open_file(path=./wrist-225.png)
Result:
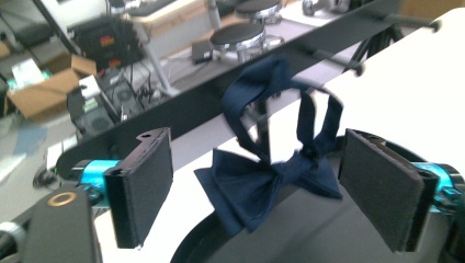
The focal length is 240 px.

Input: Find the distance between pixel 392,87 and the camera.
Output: 0.388 metres
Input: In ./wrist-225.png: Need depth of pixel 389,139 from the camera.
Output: 0.315 metres
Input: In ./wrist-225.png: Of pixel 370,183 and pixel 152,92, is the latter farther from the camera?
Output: Yep
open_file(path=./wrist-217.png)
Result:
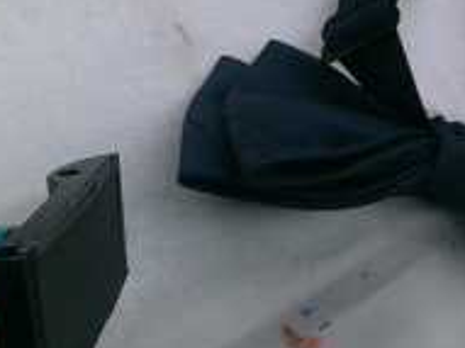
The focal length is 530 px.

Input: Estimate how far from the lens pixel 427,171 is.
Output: 0.113 metres
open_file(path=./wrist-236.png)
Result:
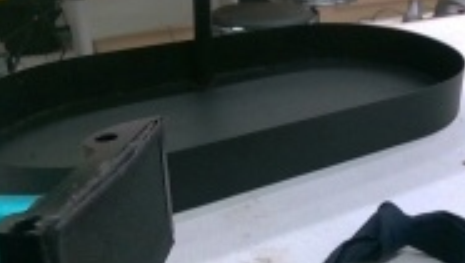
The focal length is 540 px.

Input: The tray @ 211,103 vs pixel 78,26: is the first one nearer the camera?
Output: Yep
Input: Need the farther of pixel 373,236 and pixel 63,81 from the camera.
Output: Pixel 63,81
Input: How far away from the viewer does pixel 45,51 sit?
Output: 2.812 metres
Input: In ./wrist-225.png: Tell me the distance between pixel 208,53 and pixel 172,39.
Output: 0.562 metres
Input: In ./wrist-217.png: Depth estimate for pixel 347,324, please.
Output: 0.121 metres
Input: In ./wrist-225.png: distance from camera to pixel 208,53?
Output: 2.173 metres
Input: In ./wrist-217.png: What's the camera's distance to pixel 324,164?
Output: 0.108 metres
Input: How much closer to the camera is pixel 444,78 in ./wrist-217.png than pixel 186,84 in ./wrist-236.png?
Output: 0.248 metres
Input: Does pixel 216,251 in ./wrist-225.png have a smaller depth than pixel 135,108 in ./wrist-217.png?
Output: Nope
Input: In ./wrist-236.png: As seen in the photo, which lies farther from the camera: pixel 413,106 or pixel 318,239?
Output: Pixel 413,106
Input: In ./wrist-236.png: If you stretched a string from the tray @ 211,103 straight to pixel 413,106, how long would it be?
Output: 0.136 metres
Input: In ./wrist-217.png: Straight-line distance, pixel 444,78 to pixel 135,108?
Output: 0.086 metres
